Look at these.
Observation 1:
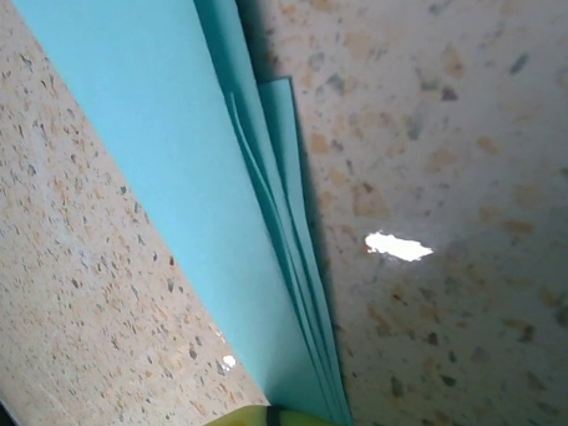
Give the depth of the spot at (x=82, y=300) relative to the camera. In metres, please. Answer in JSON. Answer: {"estimate_m": 0.152}
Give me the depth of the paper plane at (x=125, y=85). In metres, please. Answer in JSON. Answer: {"estimate_m": 0.081}
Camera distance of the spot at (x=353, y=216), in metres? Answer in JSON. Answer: {"estimate_m": 0.064}
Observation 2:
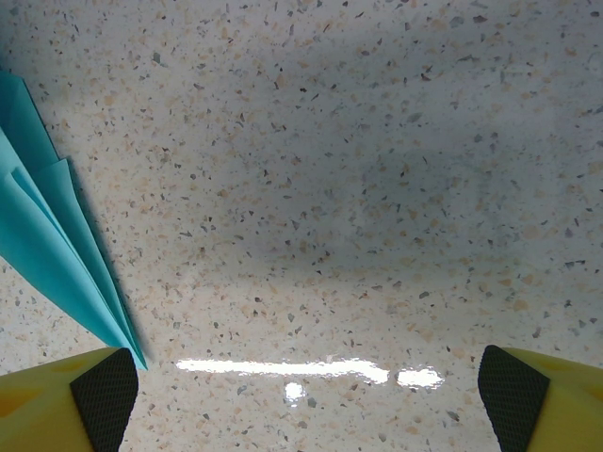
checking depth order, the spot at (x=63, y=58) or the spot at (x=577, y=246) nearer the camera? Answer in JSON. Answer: {"estimate": "spot at (x=577, y=246)"}
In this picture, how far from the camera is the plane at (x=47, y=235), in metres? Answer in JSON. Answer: {"estimate_m": 0.158}
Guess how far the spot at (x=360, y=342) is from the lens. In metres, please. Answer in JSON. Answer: {"estimate_m": 0.132}
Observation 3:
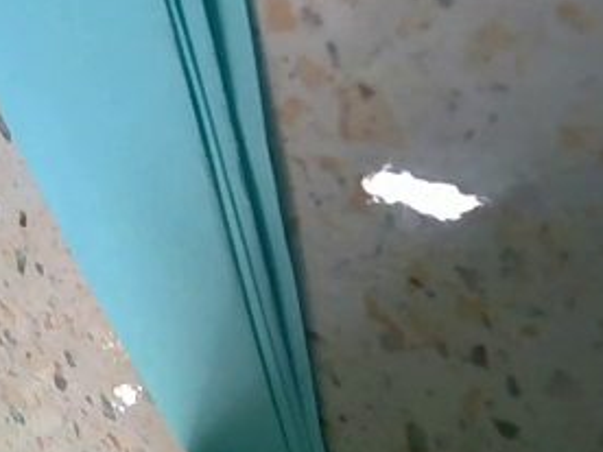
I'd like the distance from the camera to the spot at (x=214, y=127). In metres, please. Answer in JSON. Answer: {"estimate_m": 0.070}
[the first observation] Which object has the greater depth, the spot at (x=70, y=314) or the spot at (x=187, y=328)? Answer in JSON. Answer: {"estimate": "spot at (x=70, y=314)"}
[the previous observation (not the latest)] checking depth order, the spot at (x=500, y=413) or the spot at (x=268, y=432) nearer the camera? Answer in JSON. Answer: {"estimate": "spot at (x=500, y=413)"}
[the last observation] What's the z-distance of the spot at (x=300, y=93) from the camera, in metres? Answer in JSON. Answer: {"estimate_m": 0.065}
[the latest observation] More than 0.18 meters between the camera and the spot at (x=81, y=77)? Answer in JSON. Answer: {"estimate": false}
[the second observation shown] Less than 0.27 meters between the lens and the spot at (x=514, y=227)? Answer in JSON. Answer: {"estimate": true}
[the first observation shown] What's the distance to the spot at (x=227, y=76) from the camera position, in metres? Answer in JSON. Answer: {"estimate_m": 0.067}
